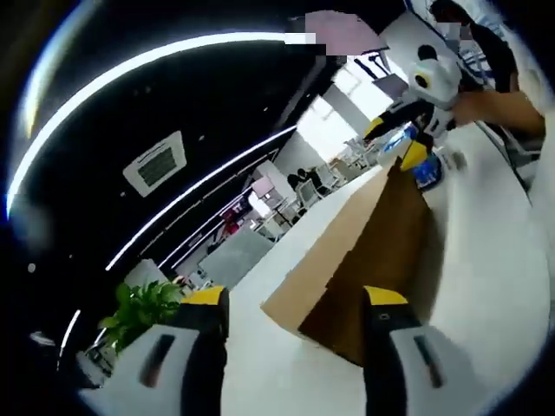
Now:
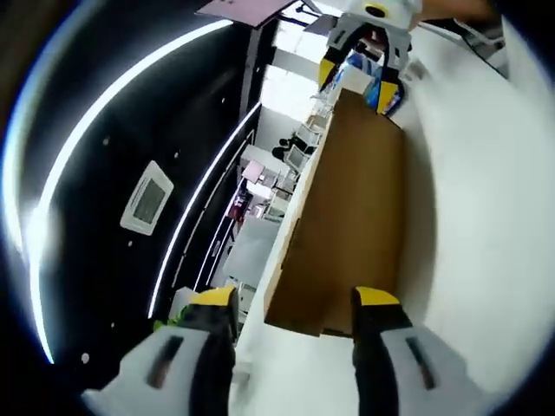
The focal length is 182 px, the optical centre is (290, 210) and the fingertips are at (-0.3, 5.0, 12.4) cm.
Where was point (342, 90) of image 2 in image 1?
[397, 157]
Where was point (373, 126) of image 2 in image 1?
[407, 195]
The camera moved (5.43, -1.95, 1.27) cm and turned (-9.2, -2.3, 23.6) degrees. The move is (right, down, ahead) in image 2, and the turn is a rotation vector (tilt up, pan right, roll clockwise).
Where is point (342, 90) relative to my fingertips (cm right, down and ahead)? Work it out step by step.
In image 1: (397, 157)
Lens distortion: too large to triangulate
Depth ≈ 20.5 cm
Right of the camera ≈ 7.1 cm
Down from the camera ≈ -16.6 cm
From the fingertips = (right, down, depth) - fingertips = (7.1, -16.6, 20.5) - (-0.3, 5.0, 12.4) = (7.4, -21.6, 8.1) cm
Would the fingertips close on that exact spot? no
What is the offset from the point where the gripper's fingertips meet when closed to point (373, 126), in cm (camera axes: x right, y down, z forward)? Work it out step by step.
In image 1: (407, 195)
Lens distortion: too large to triangulate
Depth ≈ 19.9 cm
Right of the camera ≈ 10.6 cm
Down from the camera ≈ -10.9 cm
From the fingertips = (right, down, depth) - fingertips = (10.6, -10.9, 19.9) - (-0.3, 5.0, 12.4) = (10.9, -15.9, 7.5) cm
Would the fingertips close on that exact spot? no
